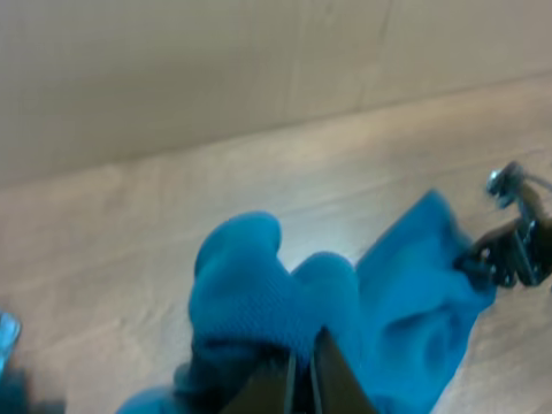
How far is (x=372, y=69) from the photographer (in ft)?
2.02

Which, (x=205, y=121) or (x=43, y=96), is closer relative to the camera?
(x=43, y=96)

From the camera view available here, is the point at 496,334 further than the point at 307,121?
No

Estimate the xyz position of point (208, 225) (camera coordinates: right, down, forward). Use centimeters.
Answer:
(-10.2, 2.9, 58.6)

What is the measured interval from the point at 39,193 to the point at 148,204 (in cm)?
16.7

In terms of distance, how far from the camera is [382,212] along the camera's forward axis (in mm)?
606

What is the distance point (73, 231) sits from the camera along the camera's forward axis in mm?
575

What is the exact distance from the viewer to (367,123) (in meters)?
0.69

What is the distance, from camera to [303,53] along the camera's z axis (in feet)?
1.78

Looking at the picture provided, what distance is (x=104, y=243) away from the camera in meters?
0.57

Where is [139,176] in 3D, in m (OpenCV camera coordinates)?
(-0.219, -0.049, 0.621)

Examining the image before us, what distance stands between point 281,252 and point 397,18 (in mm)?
388

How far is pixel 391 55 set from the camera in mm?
600

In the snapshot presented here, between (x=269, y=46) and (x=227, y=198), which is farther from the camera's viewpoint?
(x=227, y=198)

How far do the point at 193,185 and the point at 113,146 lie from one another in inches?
5.26

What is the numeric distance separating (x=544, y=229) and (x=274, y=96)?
1.373 ft

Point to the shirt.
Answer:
(278, 286)

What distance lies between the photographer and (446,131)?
2.260 ft

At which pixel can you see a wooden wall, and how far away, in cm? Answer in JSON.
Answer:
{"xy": [165, 79], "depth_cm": 51.1}
